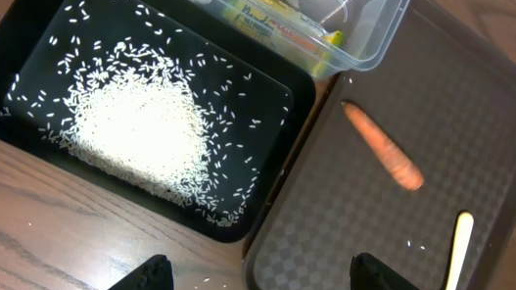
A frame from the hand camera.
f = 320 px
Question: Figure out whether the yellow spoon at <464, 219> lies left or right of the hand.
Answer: Right

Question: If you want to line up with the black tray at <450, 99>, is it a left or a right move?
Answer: Right

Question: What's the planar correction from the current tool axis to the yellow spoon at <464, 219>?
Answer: 25.8cm to the right and 17.1cm down

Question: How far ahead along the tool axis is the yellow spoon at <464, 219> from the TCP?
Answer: Approx. 25.1cm

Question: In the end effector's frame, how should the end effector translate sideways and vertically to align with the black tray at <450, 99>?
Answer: 24.3cm to the right and 3.7cm down

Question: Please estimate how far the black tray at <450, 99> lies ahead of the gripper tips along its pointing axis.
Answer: Approx. 32.2cm

